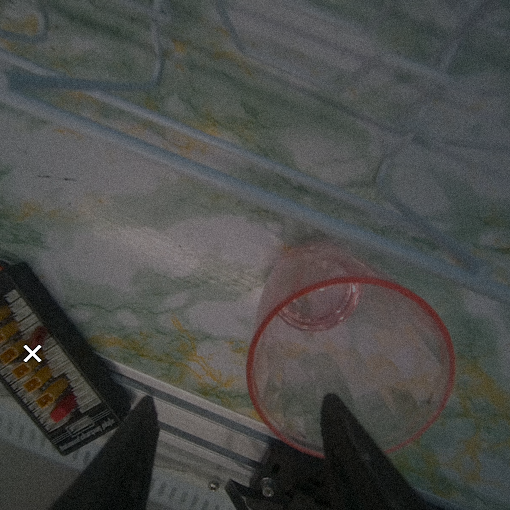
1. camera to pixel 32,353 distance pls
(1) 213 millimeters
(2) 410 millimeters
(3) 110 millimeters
1
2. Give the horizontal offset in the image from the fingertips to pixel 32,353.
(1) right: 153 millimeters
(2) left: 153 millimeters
2
